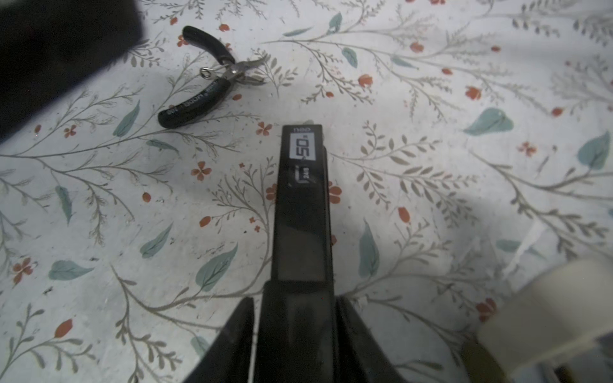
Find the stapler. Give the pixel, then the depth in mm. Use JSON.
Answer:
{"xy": [300, 213], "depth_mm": 94}

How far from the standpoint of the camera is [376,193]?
0.459 ft

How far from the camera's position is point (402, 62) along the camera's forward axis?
6.83 inches

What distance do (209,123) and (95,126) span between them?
101 millimetres

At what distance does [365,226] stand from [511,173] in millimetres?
99

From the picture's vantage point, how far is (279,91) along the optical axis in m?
0.175

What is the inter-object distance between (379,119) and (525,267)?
0.117 m

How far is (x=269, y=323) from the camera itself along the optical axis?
7.1 cm

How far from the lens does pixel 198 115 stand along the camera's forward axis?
6.69 inches

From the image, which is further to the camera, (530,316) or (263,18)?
(263,18)

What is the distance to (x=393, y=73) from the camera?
0.171 metres

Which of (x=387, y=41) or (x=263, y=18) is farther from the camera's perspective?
(x=263, y=18)

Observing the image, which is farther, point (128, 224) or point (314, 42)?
point (314, 42)

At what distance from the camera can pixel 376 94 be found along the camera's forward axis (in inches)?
6.51

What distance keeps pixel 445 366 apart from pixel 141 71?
0.975 feet

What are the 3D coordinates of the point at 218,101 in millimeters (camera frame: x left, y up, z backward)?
(62, 64, -175)

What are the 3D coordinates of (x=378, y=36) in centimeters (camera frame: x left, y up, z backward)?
(-7.2, 12.1, -18.5)

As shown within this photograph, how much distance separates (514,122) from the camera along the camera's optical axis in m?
0.147
